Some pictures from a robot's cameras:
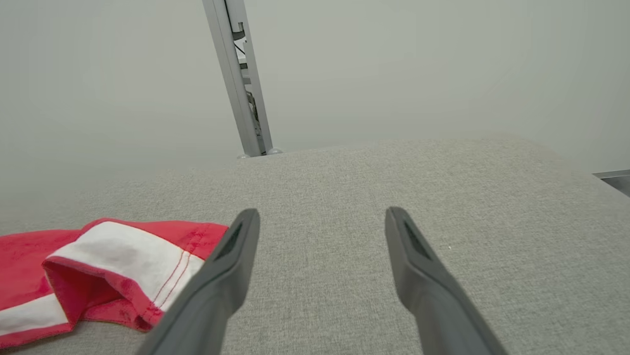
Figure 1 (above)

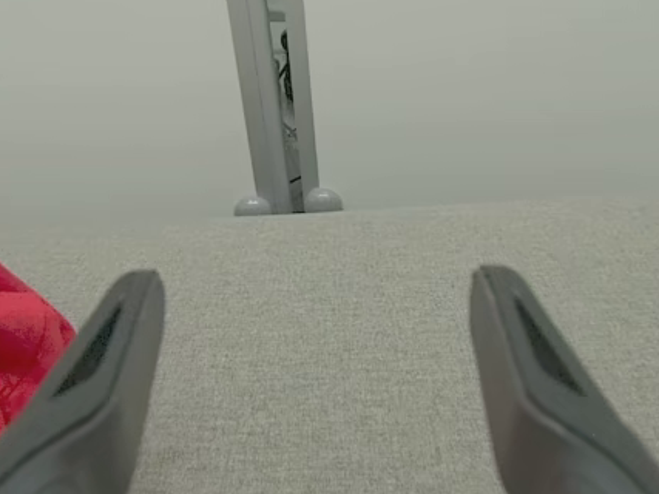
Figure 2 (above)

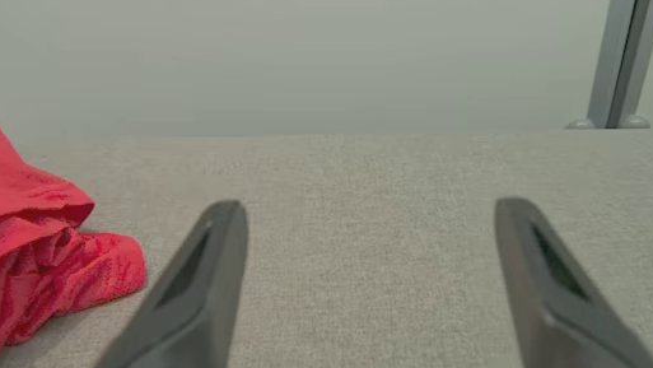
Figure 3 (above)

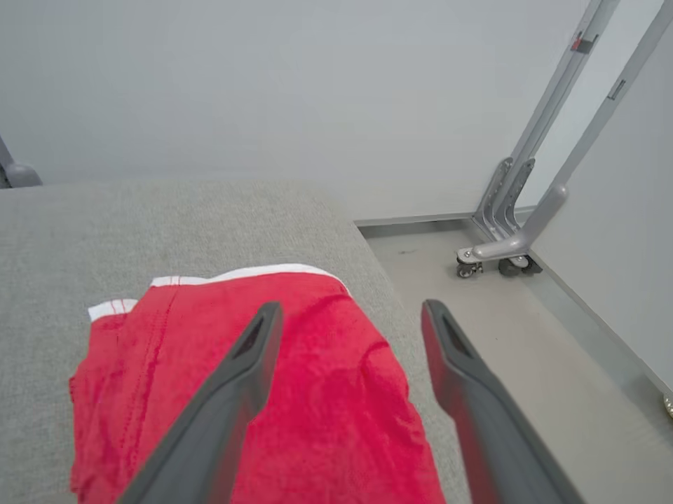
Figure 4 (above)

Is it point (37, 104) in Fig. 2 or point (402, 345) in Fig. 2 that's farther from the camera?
point (37, 104) in Fig. 2

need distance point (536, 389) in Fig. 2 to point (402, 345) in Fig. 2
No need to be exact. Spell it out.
twenty-six centimetres

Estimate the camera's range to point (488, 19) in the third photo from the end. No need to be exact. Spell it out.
sixty-nine centimetres

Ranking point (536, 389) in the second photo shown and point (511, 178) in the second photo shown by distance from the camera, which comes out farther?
point (511, 178) in the second photo shown

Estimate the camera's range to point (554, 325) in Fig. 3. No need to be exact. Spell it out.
seven centimetres

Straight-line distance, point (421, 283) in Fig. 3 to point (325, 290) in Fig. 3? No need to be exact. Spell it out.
five centimetres

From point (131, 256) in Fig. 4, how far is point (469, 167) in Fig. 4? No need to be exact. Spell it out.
seventy-six centimetres

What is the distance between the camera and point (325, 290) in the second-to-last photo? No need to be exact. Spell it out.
thirty centimetres

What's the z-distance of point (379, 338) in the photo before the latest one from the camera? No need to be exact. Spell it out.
twenty-seven centimetres

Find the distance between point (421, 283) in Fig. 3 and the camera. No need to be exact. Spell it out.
thirty centimetres

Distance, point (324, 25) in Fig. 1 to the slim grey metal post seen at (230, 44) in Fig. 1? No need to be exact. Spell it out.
eighteen centimetres

